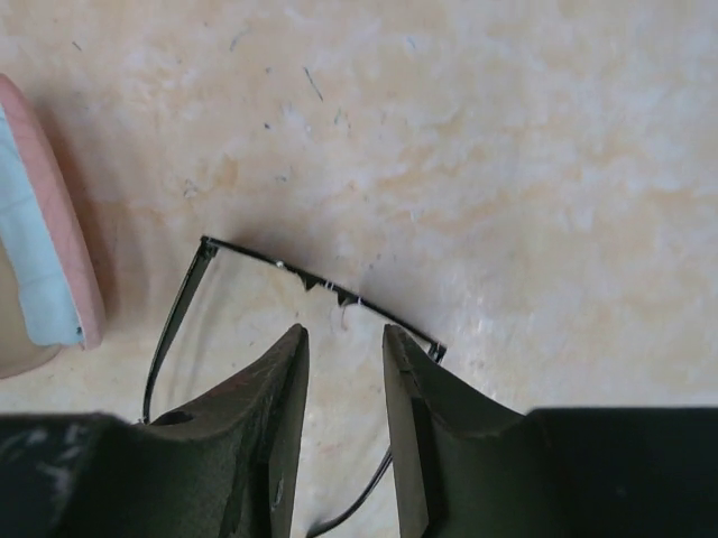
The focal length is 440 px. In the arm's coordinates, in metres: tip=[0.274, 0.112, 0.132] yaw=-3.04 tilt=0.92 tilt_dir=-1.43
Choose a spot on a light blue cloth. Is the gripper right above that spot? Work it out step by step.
Light blue cloth: at (46, 299)
Going straight down, the gripper lands at: (358, 314)
Offset right in the image: about -0.188 m
Offset up in the image: about 0.007 m
Image right, in the arm's axes = (cos(yaw), sin(yaw)) = (cos(-3.04), sin(-3.04)) = (-0.995, -0.101)
Image up, in the arm's axes = (-sin(yaw), cos(yaw)) = (0.101, -0.995)
Move = offset right * image right + offset up * image up = -0.188 * (-0.995, -0.101) + 0.007 * (0.101, -0.995) = (0.188, 0.012) m
New position = tip + move = (0.274, 0.112) + (0.188, 0.012) = (0.462, 0.124) m
Distance to move = sqrt(0.188^2 + 0.012^2) = 0.188 m
Lined up (within 0.02 m)? 0.188 >= 0.02, so no
